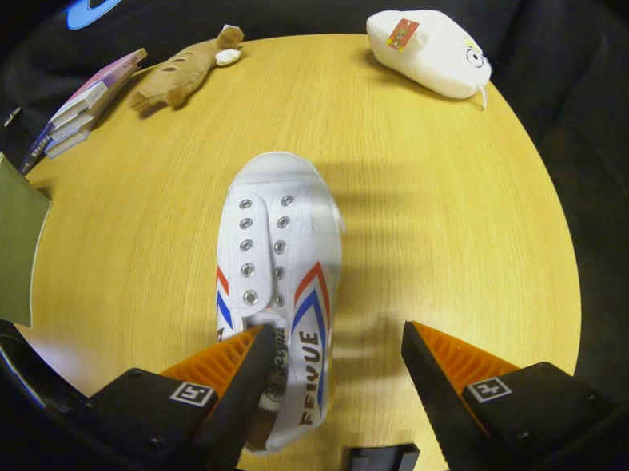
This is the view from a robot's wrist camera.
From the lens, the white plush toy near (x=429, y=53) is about 0.205 m away.
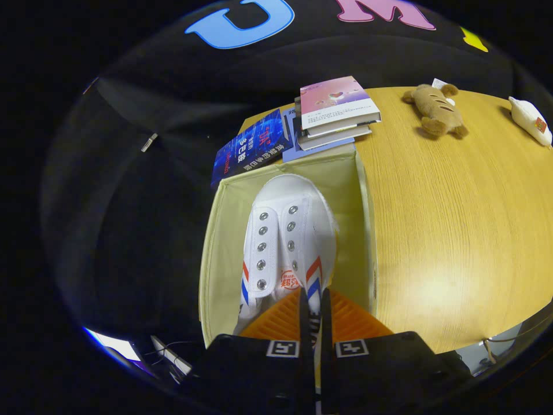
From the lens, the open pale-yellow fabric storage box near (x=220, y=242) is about 0.246 m away.
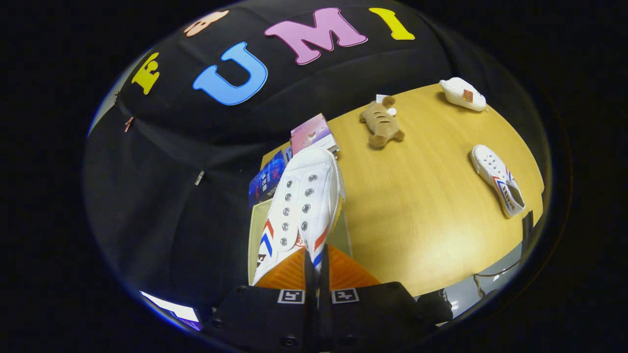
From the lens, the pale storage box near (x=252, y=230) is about 0.363 m away.
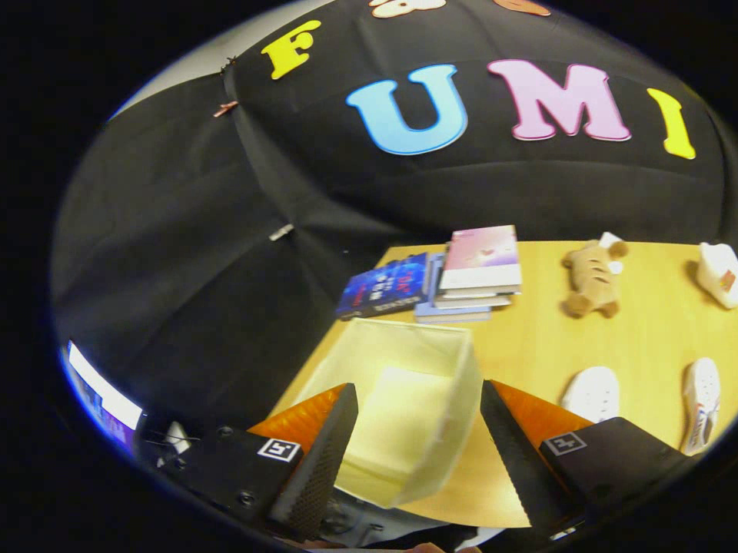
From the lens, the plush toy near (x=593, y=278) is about 0.346 m away.
